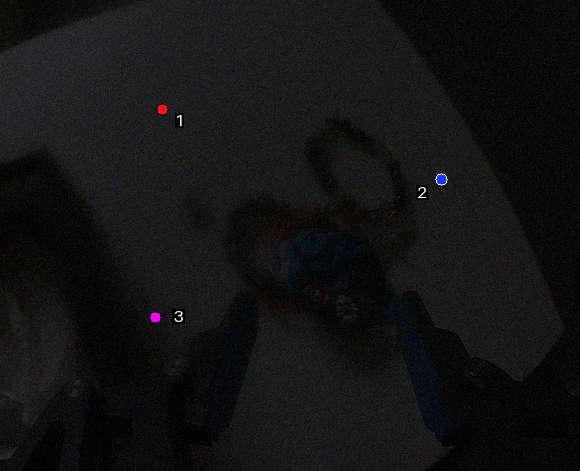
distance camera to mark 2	21.6cm
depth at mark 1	18.8cm
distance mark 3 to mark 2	19.2cm
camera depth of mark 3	16.1cm
